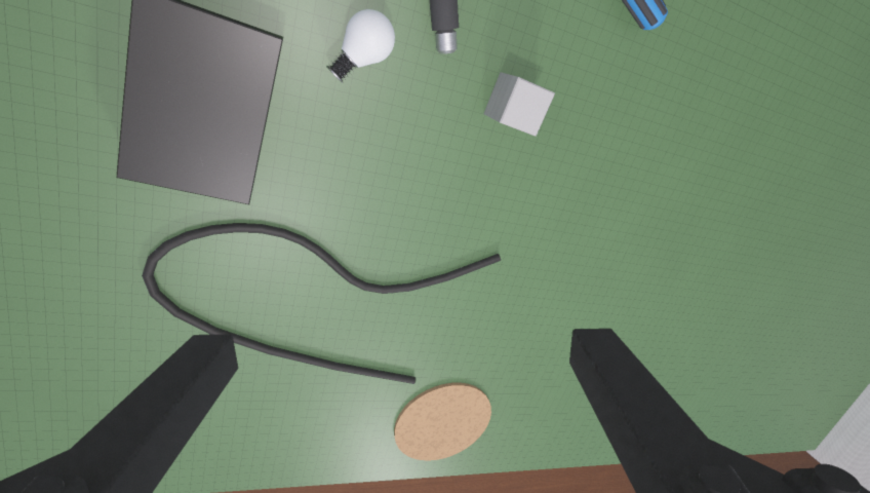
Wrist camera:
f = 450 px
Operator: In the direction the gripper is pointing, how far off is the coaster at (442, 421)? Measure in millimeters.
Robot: 284
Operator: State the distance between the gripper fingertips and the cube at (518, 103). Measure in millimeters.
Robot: 238
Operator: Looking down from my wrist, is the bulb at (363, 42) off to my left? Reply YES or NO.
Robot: YES
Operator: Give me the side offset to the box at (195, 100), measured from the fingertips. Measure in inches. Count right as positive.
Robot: -5
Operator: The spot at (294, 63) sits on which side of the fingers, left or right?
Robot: left
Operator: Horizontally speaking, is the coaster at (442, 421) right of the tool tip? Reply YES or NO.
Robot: YES
